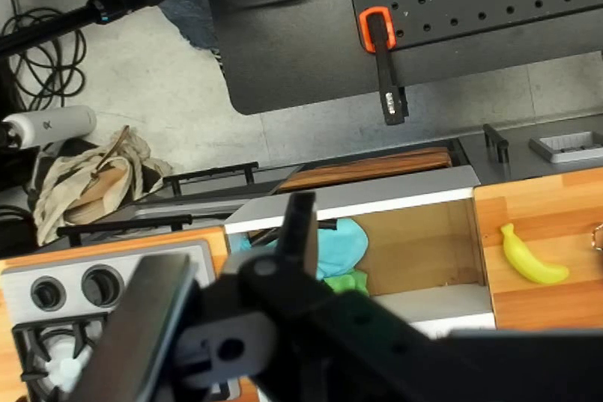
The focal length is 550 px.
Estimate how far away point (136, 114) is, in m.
1.381
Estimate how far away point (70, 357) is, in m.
0.757
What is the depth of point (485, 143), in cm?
109.1
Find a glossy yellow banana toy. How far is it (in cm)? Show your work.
Pixel: (543, 272)
Endpoints: (503, 238), (558, 282)
Size in the image = √((558 − 503)² + (282 − 238)²) = 70 px
Physical size ≈ 8.2 cm
Distance from the camera = focal length × physical size / size in the image = 550 × 8.2 / 70 = 64.4 cm
